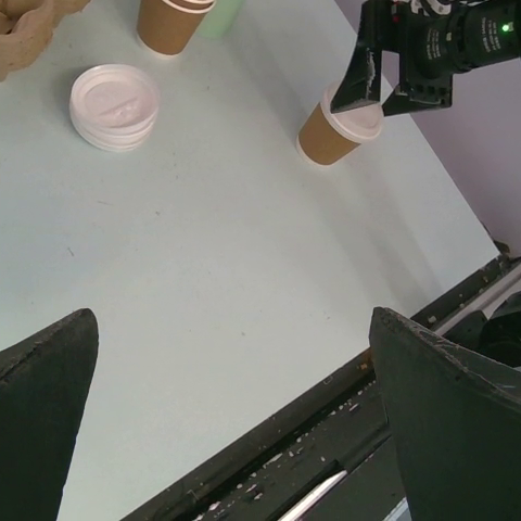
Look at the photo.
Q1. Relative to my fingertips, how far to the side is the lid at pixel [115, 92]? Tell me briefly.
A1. Roughly 132 millimetres left.

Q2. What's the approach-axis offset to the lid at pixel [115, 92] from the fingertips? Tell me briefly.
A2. That'd be 389 millimetres.

